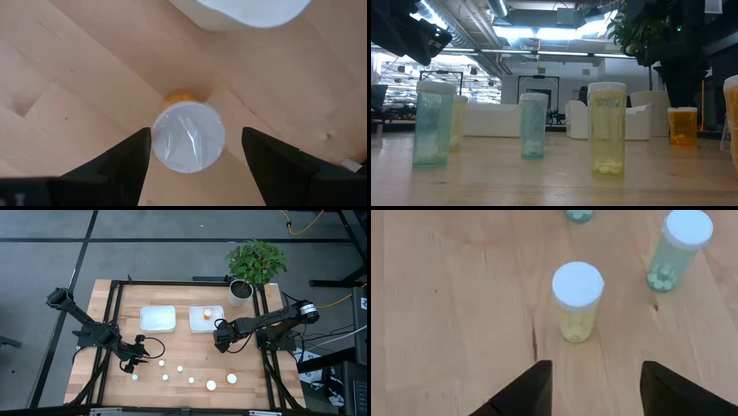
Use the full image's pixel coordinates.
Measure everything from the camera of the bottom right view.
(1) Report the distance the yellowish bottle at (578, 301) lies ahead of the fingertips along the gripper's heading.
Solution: 2.9 inches
